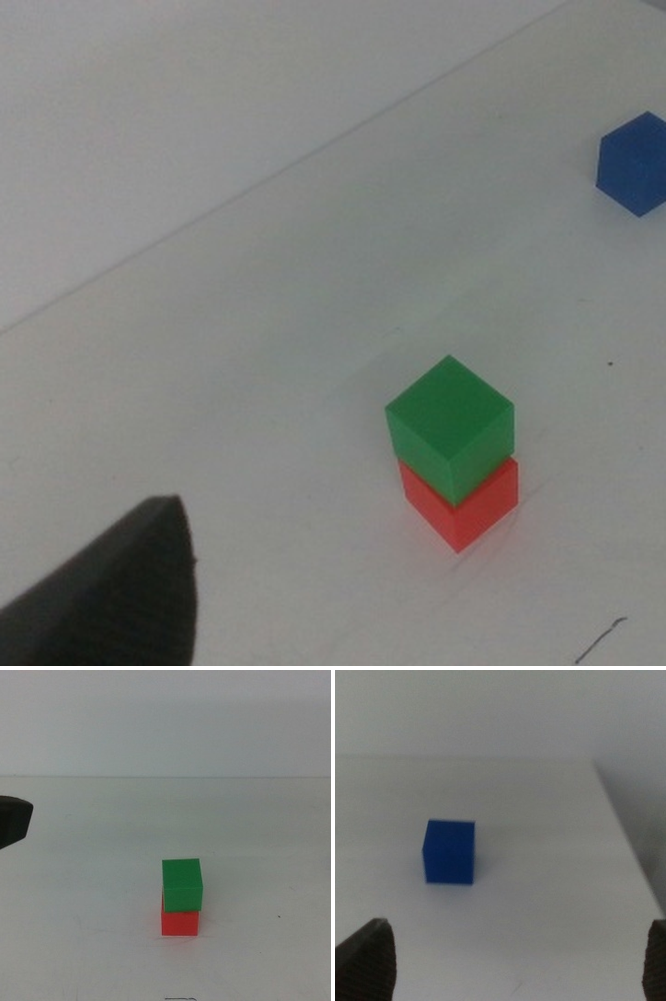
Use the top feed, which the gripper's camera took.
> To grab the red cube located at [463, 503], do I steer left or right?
That's right.
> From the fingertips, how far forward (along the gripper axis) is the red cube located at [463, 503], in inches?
12.5 in forward.
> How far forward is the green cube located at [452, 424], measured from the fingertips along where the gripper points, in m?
0.302 m from the fingertips.
